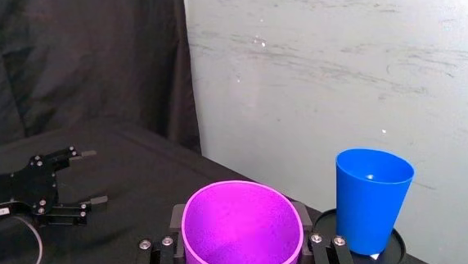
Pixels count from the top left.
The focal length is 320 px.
Taking its longest dimension, the blue cup at x=382, y=196 measures about 9.3 cm.
Of the blue cup at x=382, y=196 and the purple cup at x=242, y=229, the shallower in depth is the purple cup.
